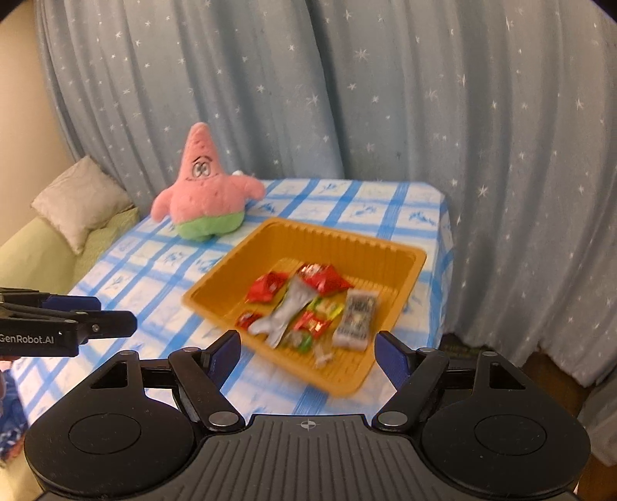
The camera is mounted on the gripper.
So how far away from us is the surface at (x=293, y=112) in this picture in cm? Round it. Maybe 65 centimetres.
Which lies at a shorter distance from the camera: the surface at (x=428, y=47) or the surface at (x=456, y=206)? Pretty sure it's the surface at (x=428, y=47).
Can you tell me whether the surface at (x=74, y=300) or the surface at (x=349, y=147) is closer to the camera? The surface at (x=74, y=300) is closer.
